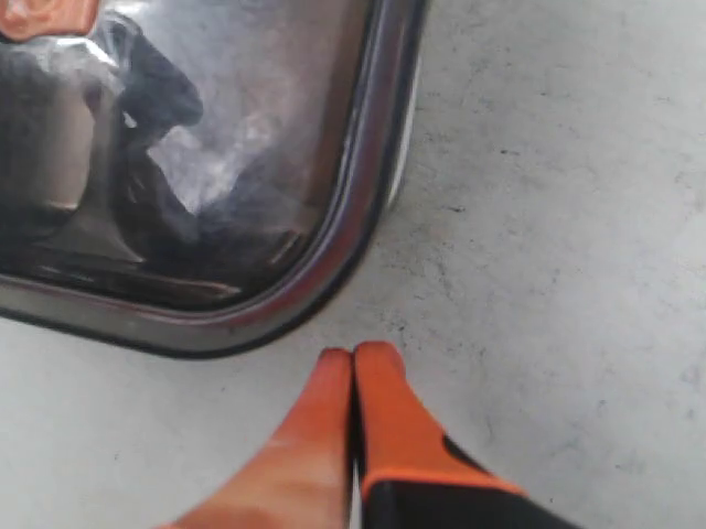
Between point (644, 278) and point (530, 293), what's the distance, in inches?
Somewhere around 1.3 in.
What's the as-the-crow-flies distance from point (480, 374) to point (428, 146), in inches?
My estimate is 2.9 in.
the camera and point (505, 365) more than 10 in apart? (Y/N)
N
Where along the depth axis is point (530, 293), counting from the camera, in inches?
That's 6.6 in.
Are the camera and point (606, 90) separated by more than 3 in? (Y/N)
Y
